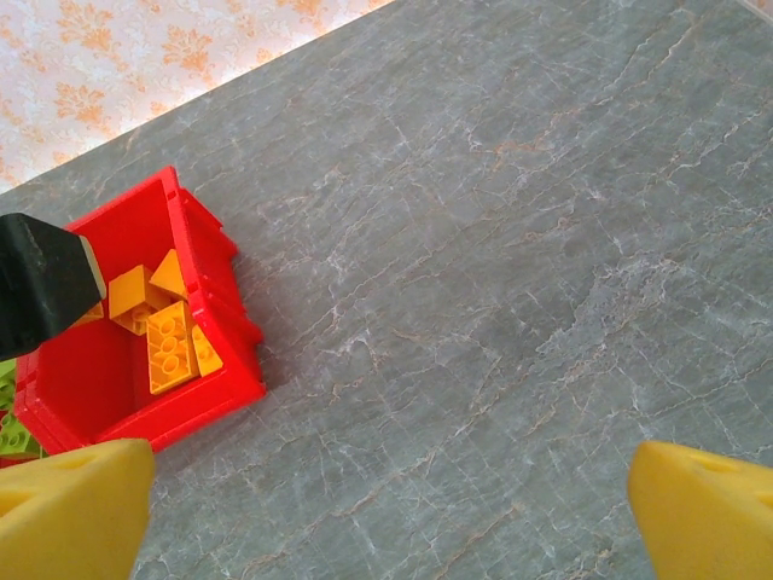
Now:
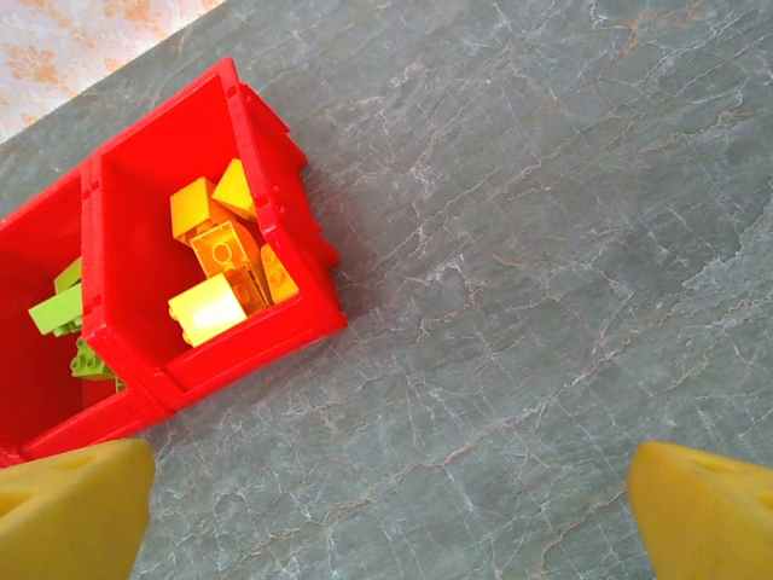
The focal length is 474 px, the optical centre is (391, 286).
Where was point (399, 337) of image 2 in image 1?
[314, 402]
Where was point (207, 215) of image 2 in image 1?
[143, 298]
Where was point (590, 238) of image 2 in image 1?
[468, 314]
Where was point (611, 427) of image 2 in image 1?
[485, 469]
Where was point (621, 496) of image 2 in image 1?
[493, 526]
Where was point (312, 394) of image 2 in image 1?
[235, 458]
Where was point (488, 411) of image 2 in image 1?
[388, 462]
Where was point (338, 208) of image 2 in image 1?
[265, 291]
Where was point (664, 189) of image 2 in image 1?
[522, 275]
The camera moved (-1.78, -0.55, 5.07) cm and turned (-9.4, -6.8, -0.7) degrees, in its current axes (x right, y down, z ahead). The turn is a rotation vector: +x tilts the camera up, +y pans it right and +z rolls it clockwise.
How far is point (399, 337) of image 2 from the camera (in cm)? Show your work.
In image 1: (314, 402)
Lens distortion: small
Corrected for the turn = (314, 402) rotated by (9.4, 6.8, 0.7) degrees = (371, 321)
Shift in x = 371 − 399 = -28 px
Pixels from centre = 371 − 391 = -20 px
Depth = (focal length × move right − pixels from centre × move ahead) / shift = (474 × (-1.78) − (-20) × 5.07) / (-28) = (-843.72 − (-101.4)) / (-28) = -742.32 / (-28) = 26.5 cm
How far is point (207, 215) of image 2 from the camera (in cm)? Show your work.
In image 1: (143, 298)
Lens distortion: small
Corrected for the turn = (143, 298) rotated by (9.4, 6.8, 0.7) degrees = (209, 219)
Shift in y = 219 − 215 = 4 px, too small to triangulate
Depth ≈ 31.7 cm
